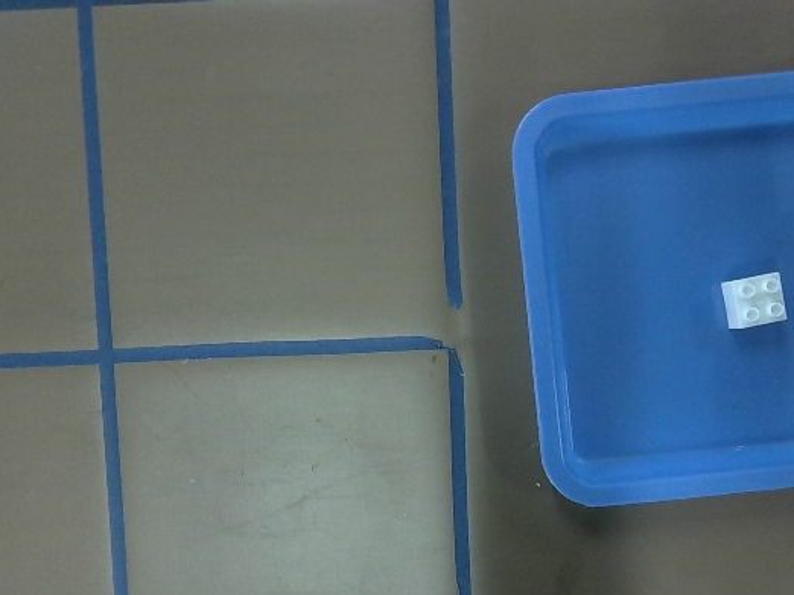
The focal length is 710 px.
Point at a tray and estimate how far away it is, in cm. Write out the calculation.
Location: (659, 194)
Opposite edges: (724, 80), (763, 489)
Size in pixels = sqrt((763 - 724)^2 + (489 - 80)^2) = 411 px
Real size ≈ 26.3 cm
Depth = focal length * real size / size in pixels = 710 * 26.3 / 411 = 45.4 cm
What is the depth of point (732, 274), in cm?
48.4
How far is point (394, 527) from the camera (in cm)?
49.6
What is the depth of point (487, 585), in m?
0.498
